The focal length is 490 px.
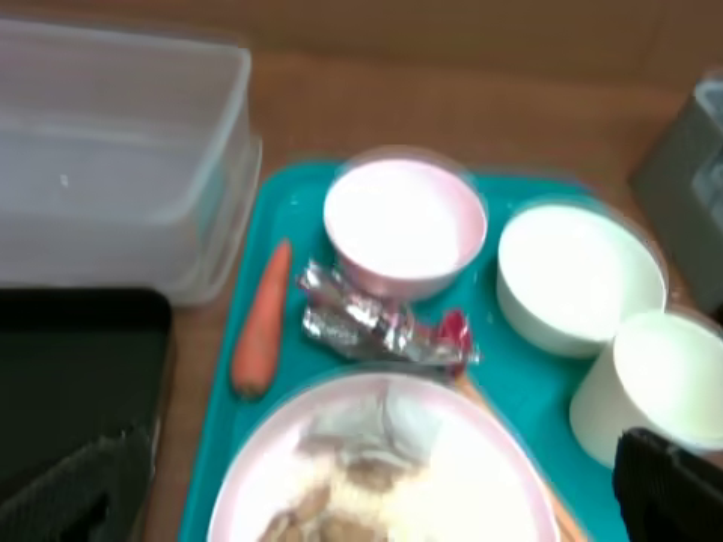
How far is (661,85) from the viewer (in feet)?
1.894

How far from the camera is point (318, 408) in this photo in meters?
0.298

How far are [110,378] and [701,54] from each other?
679 millimetres

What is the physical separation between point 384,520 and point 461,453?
6.3cm

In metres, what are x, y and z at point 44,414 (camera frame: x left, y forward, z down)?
(0.191, 0.302, 0.087)

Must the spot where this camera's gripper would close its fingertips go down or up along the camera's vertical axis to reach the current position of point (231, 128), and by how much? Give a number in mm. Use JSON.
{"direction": "up", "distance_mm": 127}

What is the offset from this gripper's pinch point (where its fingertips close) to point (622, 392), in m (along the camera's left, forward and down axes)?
(-0.133, 0.152, 0.029)

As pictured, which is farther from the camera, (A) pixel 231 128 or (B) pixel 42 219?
(A) pixel 231 128

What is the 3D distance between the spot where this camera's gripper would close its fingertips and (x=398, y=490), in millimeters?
203

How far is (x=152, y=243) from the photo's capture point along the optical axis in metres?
0.296

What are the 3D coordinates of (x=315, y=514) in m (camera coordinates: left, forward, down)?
(0.025, 0.265, 0.132)

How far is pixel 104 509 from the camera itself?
0.275 ft

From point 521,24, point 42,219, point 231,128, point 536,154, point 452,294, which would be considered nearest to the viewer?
point 42,219

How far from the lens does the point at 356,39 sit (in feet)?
1.861

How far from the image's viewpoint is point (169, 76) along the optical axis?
1.302 feet

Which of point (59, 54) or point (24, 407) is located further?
point (59, 54)

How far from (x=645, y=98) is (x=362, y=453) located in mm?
535

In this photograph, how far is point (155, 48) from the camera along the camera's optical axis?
37.8cm

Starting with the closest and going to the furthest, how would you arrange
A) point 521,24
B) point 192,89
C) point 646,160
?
point 192,89
point 646,160
point 521,24

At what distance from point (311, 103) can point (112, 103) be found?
0.608ft

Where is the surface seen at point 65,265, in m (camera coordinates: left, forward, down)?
(0.194, 0.329, -0.003)

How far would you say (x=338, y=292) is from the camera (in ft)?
1.011

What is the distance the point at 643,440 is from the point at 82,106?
19.37 inches

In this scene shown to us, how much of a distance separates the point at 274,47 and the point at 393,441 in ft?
1.559

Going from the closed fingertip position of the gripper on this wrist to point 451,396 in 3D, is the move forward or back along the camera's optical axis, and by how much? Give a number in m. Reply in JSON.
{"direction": "forward", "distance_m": 0.204}

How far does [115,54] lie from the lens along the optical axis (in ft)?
1.276

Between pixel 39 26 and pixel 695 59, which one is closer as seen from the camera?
pixel 39 26
